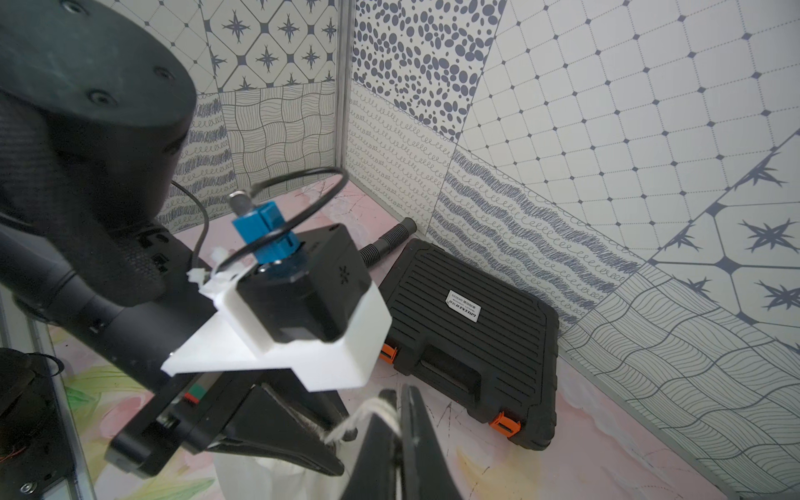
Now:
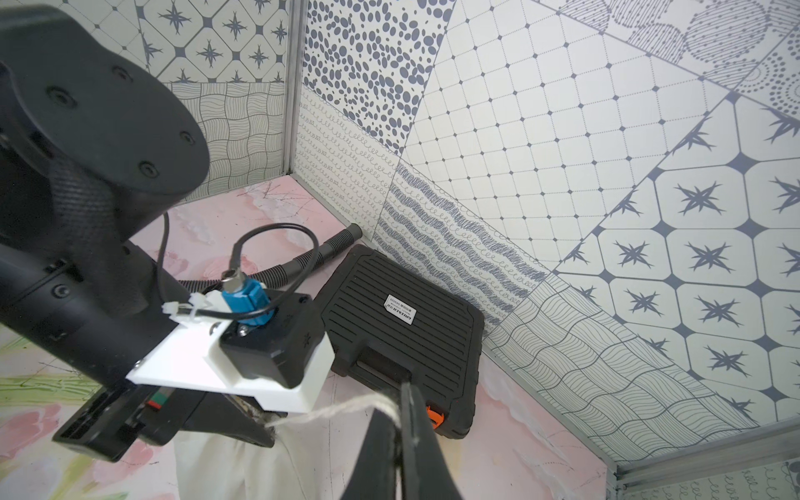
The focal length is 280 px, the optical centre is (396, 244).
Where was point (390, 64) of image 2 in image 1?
[444, 43]
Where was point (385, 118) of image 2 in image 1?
[439, 103]
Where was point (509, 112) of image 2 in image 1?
[590, 77]
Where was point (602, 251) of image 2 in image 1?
[721, 234]
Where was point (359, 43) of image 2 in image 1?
[410, 27]
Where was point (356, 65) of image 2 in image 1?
[407, 51]
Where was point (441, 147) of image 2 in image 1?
[505, 127]
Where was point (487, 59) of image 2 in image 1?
[561, 18]
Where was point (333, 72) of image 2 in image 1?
[383, 63]
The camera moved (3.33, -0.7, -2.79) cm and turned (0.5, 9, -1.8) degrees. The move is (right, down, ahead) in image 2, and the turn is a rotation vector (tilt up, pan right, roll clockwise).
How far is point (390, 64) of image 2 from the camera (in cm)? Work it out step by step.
Same point in image 1: (444, 43)
Lens distortion: small, but non-square pixels can throw off triangulation
Depth ~ 61.6 cm
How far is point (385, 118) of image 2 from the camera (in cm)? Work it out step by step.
Same point in image 1: (439, 103)
Lens distortion: small, but non-square pixels can throw off triangulation
Depth ~ 67.3 cm
